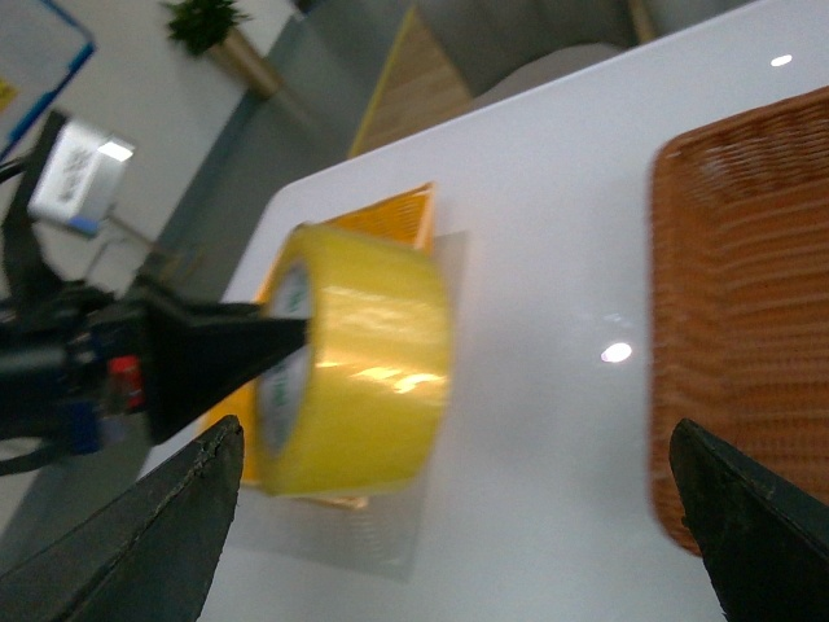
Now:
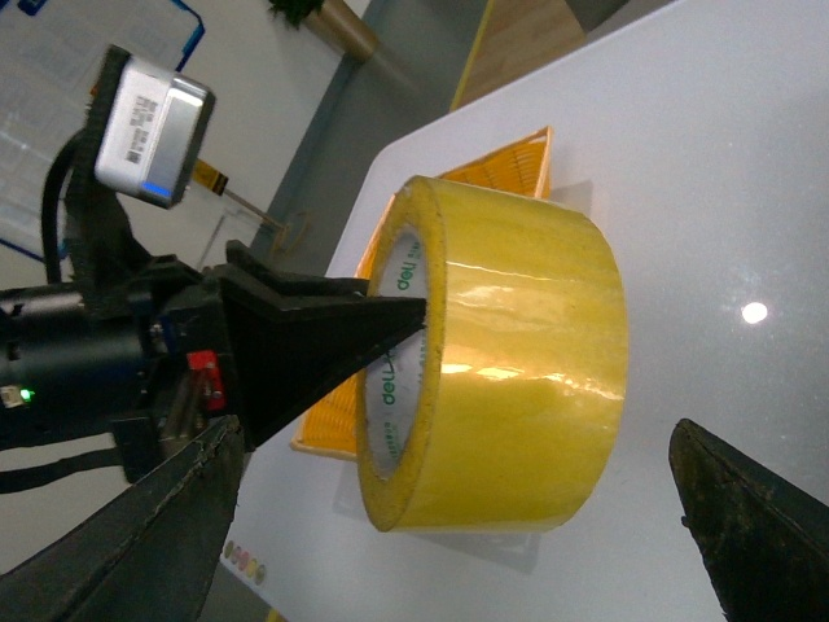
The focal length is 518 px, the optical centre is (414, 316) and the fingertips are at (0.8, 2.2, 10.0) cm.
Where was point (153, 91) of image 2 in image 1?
[86, 147]
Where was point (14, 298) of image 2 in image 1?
out of view
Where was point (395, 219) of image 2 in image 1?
[287, 256]
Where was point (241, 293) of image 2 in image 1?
[158, 311]
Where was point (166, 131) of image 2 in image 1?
[95, 179]
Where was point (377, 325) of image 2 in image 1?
[271, 340]
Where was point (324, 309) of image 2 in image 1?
[226, 325]
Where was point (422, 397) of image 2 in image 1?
[304, 395]
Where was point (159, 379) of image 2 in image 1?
[86, 380]
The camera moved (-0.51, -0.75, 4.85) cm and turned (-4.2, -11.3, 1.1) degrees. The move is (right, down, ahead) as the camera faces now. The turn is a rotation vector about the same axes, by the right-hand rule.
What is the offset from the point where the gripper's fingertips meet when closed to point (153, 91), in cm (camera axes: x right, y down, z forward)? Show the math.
In image 1: (86, 147)
Lens distortion: small
With the camera's turn undone = (86, 147) rotated by (4.2, 11.3, -1.1) degrees = (206, 128)
Disparity in x = 206 - 153 = 53 px
Pixels from centre = 206 - 414 = -208 px
Depth = (focal length * move right - pixels from centre * move ahead) / disparity = (518 * (-0.51) - (-208) * 4.85) / 53 = (-264.18 - (-1008.8)) / 53 = 744.62 / 53 = 14.0 cm
Right of the camera = (x - centre x) * depth / focal length = (153 - 414) * 14.0 / 518 = -7.1 cm
Down from the camera = (y - centre y) * depth / focal length = (91 - 316) * 14.0 / 518 = -6.1 cm
From the fingertips = (right, down, depth) - fingertips = (-7.1, -6.1, 14.0) - (0.8, 2.2, 10.0) = (-7.9, -8.3, 4.0) cm
Is that point where the fingertips would close? no
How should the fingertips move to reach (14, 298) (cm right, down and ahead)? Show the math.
In image 1: out of view, so can't triangulate
Depth ≈ 16.0 cm
Right of the camera ≈ -12.5 cm
Down from the camera ≈ -0.6 cm
From the fingertips = (right, down, depth) - fingertips = (-12.5, -0.6, 16.0) - (0.8, 2.2, 10.0) = (-13.3, -2.8, 6.0) cm
Is that point where the fingertips would close? no
